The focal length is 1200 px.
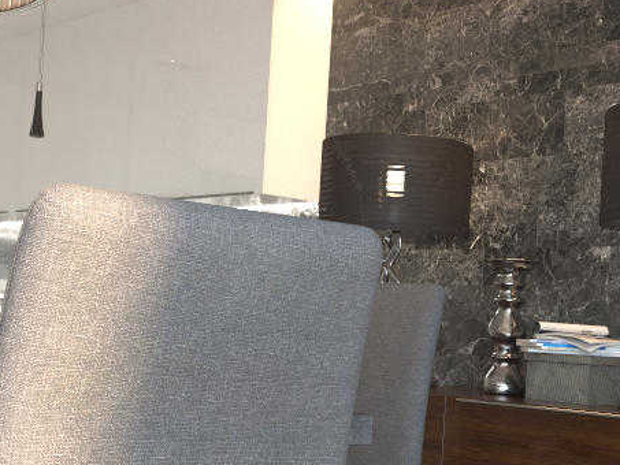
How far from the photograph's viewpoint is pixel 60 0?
6.29 metres

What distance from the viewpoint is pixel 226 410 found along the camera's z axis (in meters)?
1.03

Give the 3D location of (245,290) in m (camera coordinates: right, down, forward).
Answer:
(-0.05, 0.05, 1.02)

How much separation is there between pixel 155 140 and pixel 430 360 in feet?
13.5

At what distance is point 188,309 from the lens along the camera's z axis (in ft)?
3.21

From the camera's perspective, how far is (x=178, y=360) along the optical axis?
3.23 ft

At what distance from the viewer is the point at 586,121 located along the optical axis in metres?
4.51

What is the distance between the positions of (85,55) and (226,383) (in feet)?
18.9

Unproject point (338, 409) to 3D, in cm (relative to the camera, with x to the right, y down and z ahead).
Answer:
(3, 17, 112)

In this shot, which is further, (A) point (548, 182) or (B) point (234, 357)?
(A) point (548, 182)

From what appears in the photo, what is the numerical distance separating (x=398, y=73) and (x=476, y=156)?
0.61 meters

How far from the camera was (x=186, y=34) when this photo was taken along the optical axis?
5868 millimetres

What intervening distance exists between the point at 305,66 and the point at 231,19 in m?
0.42

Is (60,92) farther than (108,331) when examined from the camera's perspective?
Yes

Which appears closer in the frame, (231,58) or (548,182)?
(548,182)

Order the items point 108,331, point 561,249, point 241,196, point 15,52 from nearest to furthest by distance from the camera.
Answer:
point 108,331
point 561,249
point 241,196
point 15,52

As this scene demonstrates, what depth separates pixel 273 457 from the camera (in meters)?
1.07

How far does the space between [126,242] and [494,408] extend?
300cm

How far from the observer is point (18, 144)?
7.04 metres

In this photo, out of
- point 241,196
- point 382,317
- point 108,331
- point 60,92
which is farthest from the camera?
point 60,92

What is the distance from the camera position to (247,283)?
3.33 ft

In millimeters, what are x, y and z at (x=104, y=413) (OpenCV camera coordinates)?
(-163, 144, 947)

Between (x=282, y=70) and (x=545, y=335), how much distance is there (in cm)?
195
